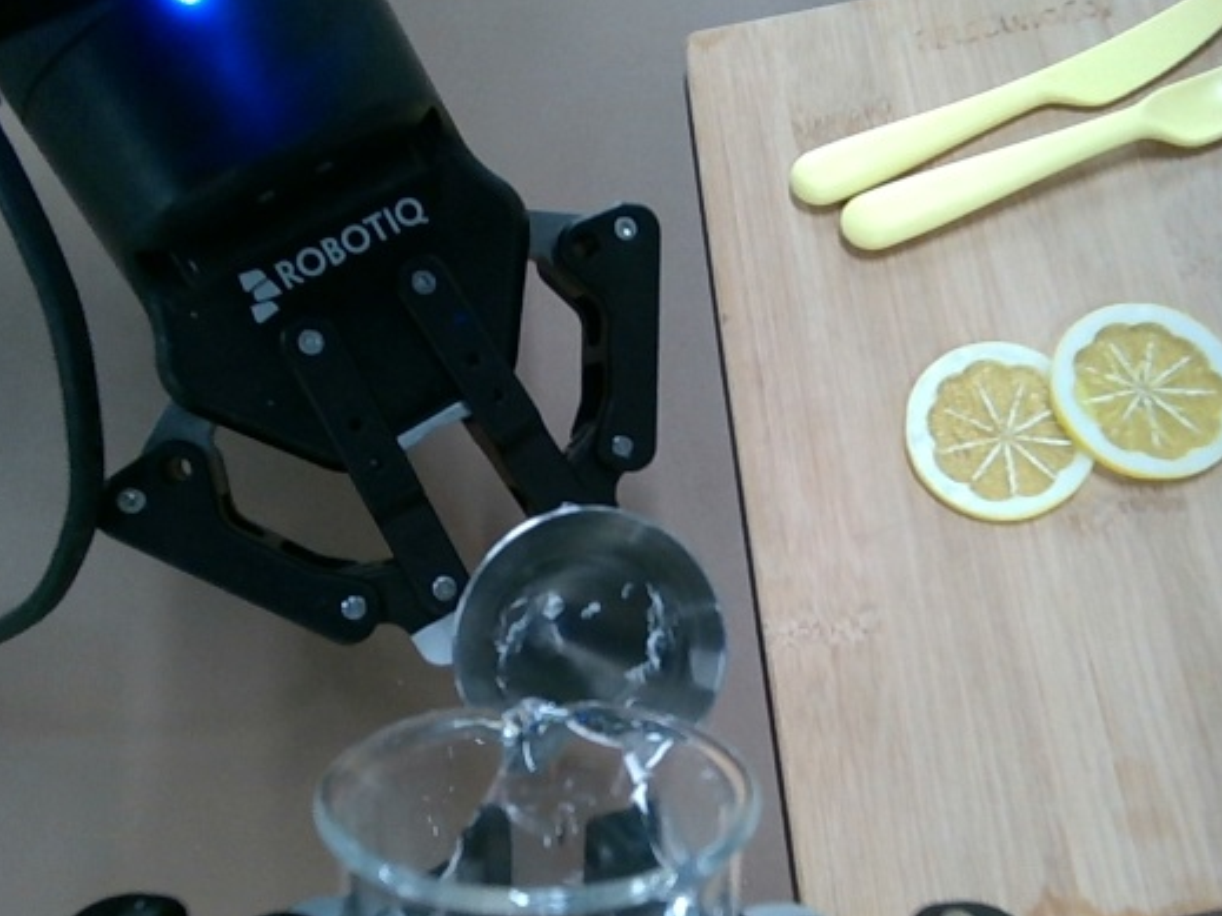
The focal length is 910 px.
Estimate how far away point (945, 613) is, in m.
0.272
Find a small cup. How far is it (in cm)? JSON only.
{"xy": [538, 851], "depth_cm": 13.8}
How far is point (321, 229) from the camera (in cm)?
16.5
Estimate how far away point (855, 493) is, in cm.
28.7
